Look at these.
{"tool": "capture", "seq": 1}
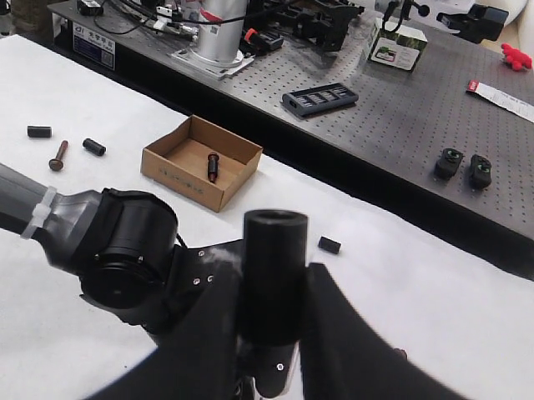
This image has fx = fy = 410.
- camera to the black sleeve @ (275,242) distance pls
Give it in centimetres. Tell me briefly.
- The depth is 11.0 cm.
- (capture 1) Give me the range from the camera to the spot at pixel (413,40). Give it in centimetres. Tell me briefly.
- Roughly 112.8 cm from the viewpoint.
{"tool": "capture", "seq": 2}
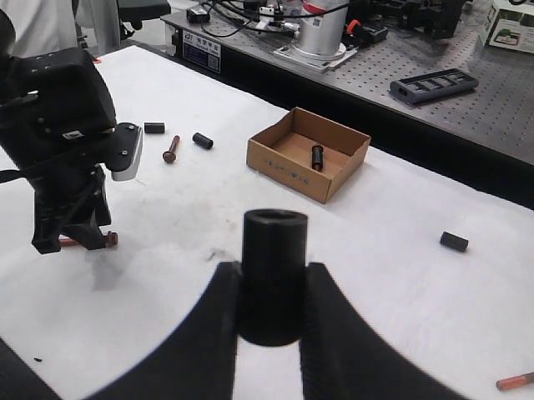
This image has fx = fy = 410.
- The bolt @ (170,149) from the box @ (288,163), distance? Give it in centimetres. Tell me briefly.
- 19.8 cm
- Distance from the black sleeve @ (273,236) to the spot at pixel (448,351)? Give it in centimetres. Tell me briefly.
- Just about 43.0 cm.
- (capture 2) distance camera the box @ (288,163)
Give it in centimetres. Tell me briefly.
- Around 61.1 cm.
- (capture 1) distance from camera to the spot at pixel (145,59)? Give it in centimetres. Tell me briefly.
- Depth: 87.6 cm.
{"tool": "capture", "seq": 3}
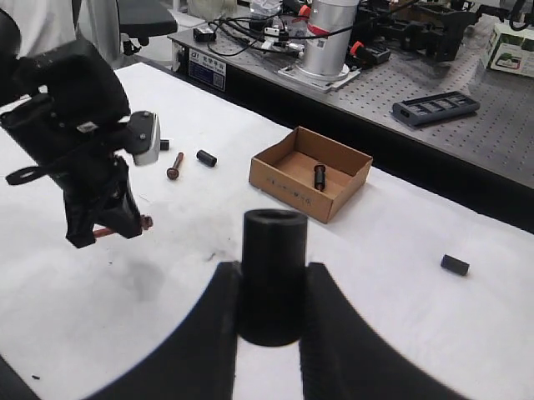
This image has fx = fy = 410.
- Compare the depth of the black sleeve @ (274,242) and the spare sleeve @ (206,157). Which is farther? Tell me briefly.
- The spare sleeve is the farther one.
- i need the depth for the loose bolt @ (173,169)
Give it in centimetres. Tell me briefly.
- Estimated at 65.5 cm.
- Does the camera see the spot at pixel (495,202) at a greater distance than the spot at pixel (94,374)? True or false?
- true
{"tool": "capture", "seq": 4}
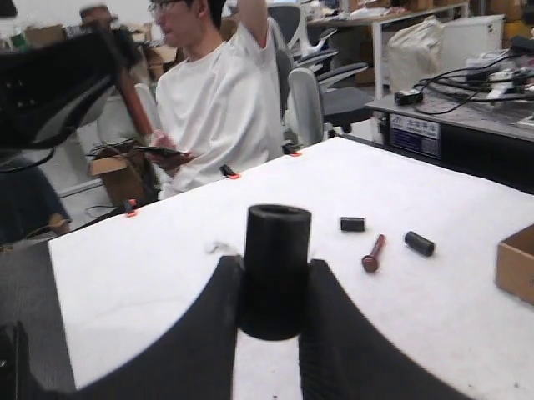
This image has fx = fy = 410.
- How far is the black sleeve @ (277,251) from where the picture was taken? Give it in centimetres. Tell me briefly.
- Close to 10.7 cm.
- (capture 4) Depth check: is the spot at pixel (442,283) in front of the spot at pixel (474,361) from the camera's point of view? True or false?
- false
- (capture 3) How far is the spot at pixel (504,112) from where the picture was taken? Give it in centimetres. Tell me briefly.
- The camera is 87.1 cm from the spot at pixel (504,112).
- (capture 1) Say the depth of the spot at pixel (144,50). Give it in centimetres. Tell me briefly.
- About 87.9 cm from the camera.
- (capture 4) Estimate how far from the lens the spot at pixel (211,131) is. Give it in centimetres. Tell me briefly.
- 101.8 cm.
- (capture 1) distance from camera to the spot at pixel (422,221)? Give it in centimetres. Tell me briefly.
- About 79.2 cm from the camera.
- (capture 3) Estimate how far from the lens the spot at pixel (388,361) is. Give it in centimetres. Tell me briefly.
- Somewhere near 7.0 cm.
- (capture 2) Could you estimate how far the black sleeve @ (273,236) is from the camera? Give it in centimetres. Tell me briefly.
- Roughly 10.7 cm.
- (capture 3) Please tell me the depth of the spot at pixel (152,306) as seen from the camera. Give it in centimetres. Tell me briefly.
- 47.3 cm, roughly.
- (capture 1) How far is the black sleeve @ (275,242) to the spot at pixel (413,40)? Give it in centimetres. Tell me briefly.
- About 116.1 cm.
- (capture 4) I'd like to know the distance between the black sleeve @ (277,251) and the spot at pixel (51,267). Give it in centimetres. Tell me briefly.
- It's about 56.2 cm.
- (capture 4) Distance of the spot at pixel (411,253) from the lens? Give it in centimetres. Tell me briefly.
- The camera is 47.7 cm from the spot at pixel (411,253).
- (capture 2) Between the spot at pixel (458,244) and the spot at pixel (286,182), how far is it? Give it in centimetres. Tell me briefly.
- Just about 25.8 cm.
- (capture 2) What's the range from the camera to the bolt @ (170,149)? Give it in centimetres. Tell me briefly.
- The camera is 66.3 cm from the bolt @ (170,149).
